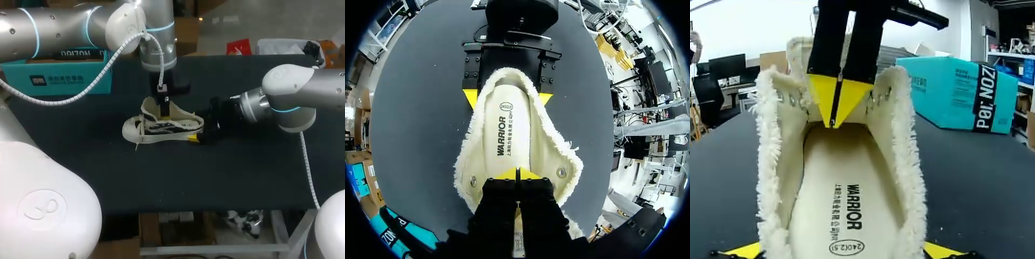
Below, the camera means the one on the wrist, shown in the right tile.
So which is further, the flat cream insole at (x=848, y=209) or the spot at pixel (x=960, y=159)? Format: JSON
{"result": "spot at pixel (x=960, y=159)"}
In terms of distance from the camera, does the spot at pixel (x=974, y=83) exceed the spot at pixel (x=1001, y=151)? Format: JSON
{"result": true}
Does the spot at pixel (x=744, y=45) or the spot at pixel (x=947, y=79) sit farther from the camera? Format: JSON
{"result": "spot at pixel (x=744, y=45)"}
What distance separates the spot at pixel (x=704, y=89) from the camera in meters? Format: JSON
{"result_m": 1.708}
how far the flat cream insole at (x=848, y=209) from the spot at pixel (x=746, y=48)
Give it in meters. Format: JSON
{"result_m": 3.228}
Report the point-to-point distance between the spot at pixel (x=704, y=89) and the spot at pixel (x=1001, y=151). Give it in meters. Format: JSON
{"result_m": 2.488}
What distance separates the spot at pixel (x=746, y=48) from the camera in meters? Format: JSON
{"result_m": 2.522}
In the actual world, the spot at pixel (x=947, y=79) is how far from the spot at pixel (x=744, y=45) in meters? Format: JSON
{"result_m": 3.116}
